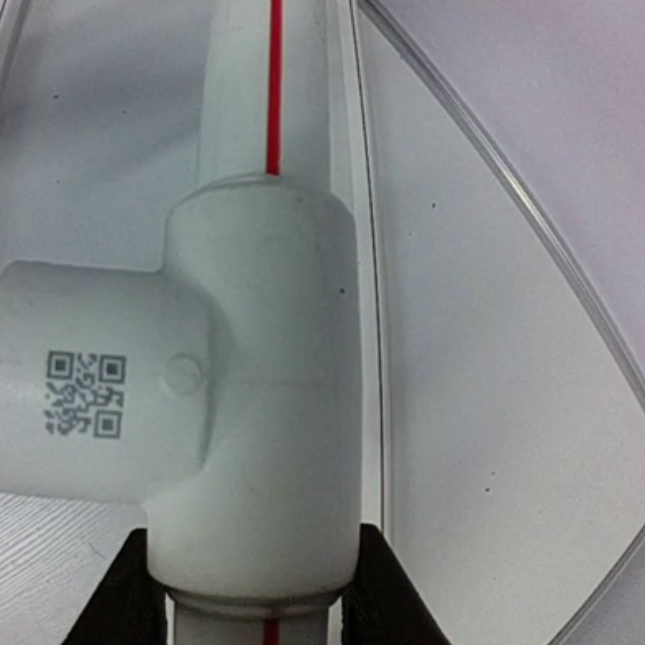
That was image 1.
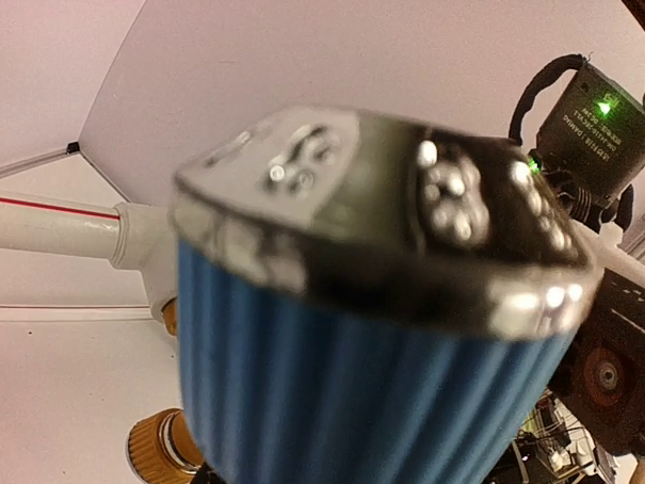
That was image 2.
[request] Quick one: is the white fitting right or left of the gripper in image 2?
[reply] left
